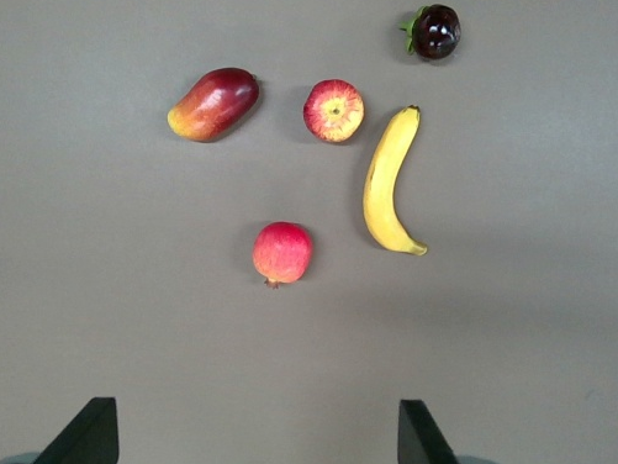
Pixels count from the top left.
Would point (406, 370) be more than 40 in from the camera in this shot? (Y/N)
N
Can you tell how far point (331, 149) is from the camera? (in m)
0.639
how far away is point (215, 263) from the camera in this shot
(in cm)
66.4
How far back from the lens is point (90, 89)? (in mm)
631
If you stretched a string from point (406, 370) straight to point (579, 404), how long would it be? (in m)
0.250
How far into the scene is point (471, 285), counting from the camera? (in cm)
66.4
